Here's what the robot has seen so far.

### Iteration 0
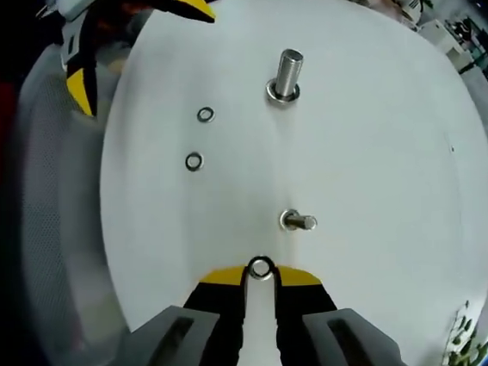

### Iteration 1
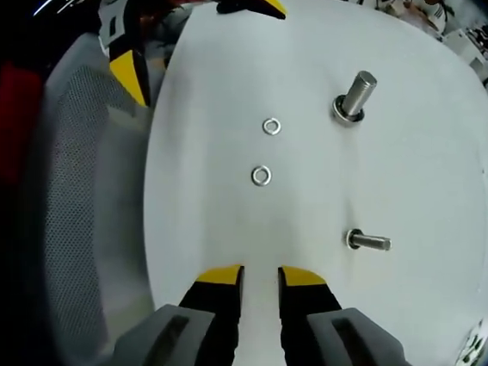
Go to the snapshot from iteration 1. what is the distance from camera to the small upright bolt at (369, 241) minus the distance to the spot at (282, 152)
approx. -2.6 in
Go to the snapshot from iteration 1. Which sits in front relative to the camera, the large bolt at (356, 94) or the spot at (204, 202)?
the large bolt at (356, 94)

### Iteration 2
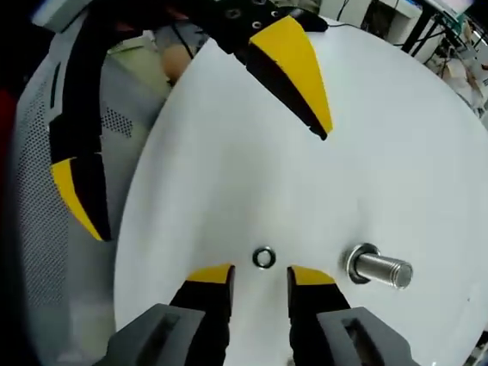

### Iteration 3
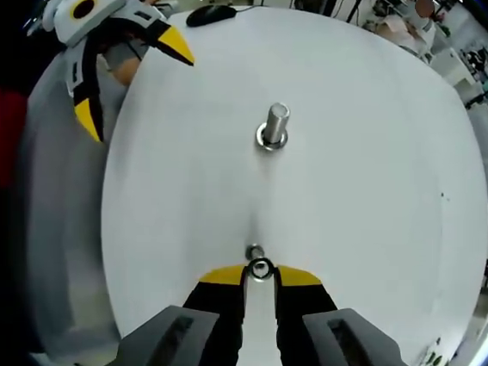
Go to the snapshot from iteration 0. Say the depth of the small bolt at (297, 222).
approx. 4.8 in
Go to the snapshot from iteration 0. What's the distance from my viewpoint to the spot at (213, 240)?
approx. 6.5 in
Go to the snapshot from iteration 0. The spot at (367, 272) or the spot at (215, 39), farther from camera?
the spot at (215, 39)
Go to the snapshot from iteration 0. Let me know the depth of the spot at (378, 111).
approx. 7.2 in
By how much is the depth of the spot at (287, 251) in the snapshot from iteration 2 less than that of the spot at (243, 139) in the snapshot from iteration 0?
1.6 in
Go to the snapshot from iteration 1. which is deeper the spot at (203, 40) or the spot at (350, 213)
the spot at (203, 40)
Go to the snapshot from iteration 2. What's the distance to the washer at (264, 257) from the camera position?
approx. 5.6 in
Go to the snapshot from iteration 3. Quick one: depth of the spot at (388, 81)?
approx. 9.7 in
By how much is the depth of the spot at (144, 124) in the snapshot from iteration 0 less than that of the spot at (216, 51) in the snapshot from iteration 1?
1.3 in
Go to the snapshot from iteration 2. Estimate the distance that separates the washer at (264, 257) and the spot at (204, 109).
approx. 6.2 in
